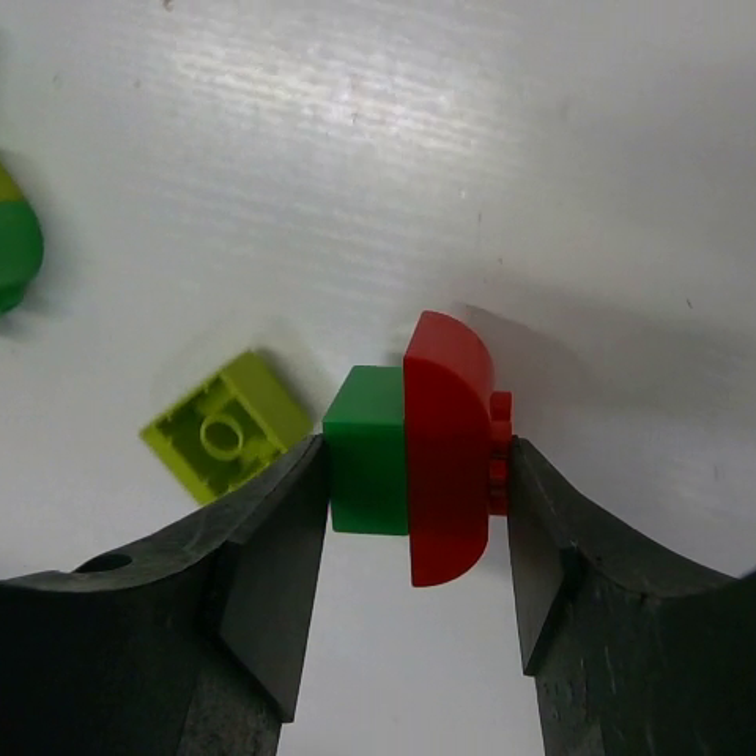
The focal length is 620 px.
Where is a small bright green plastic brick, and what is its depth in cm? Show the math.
Position in the image: (240, 421)
Edges: (174, 473), (282, 386)
Span in pixels = √((282 - 174)² + (473 - 386)²) = 139 px
Actual span ≈ 4.2 cm
Depth = focal length × actual span / span in pixels = 620 × 4.2 / 139 = 18.7 cm
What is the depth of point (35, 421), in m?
0.212
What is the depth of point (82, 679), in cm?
5.2
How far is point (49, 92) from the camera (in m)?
0.173
